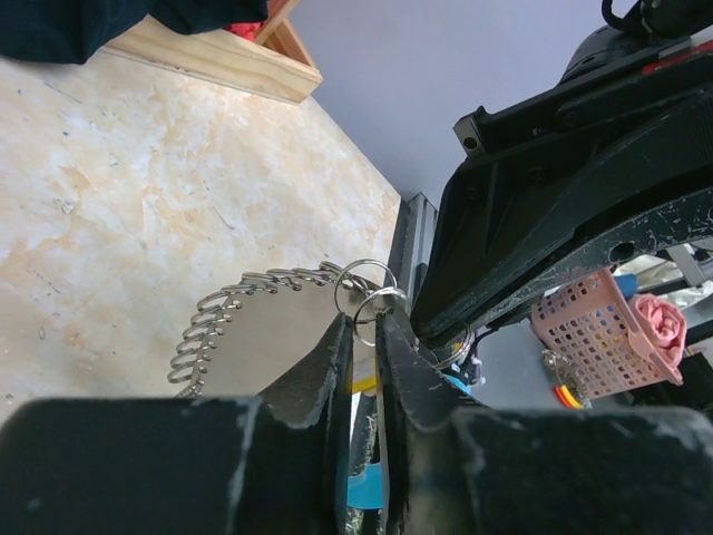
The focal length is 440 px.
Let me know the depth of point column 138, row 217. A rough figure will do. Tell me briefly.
0.31 m.

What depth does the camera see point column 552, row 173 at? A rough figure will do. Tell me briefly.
The camera is 0.17 m from point column 552, row 173.

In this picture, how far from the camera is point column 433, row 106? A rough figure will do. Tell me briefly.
The depth is 0.70 m.

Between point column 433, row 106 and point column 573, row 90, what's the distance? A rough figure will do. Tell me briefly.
Estimated: 0.57 m.

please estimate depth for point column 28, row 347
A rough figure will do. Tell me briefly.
Looks like 0.22 m.

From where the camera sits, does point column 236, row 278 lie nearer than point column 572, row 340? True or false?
true

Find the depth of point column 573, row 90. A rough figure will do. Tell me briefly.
It's 0.16 m away.

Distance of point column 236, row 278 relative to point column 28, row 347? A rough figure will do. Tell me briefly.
Somewhere around 0.15 m.

